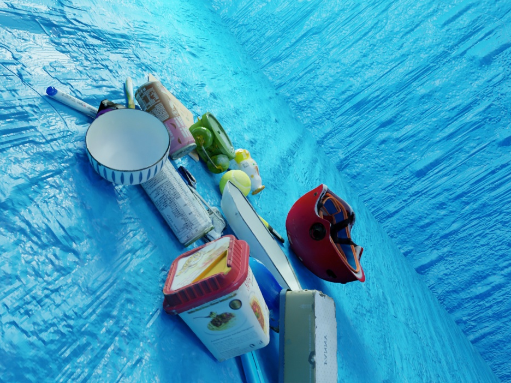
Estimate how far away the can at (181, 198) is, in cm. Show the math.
Endpoints: (157, 173), (201, 237)
Real size ≈ 11.9 cm
Size in the image = sqrt((201 - 157)^2 + (237 - 173)^2) = 78 px
Focal length ≈ 500 px
Distance = focal length * real size / size in the image = 500 * 11.9 / 78 = 76.3 cm
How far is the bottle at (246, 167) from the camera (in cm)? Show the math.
Endpoints: (235, 150), (262, 190)
Real size ≈ 11.2 cm
Size in the image = sqrt((262 - 235)^2 + (190 - 150)^2) = 48 px
Distance = focal length * real size / size in the image = 500 * 11.2 / 48 = 116.7 cm
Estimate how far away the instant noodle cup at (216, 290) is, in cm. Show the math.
Endpoints: (197, 247), (232, 358)
Real size ≈ 15.1 cm
Size in the image = sqrt((232 - 197)^2 + (358 - 247)^2) = 116 px
Distance = focal length * real size / size in the image = 500 * 15.1 / 116 = 65.1 cm
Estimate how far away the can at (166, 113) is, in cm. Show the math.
Endpoints: (144, 83), (186, 154)
Real size ≈ 15.5 cm
Size in the image = sqrt((186 - 144)^2 + (154 - 83)^2) = 82 px
Distance = focal length * real size / size in the image = 500 * 15.5 / 82 = 94.5 cm
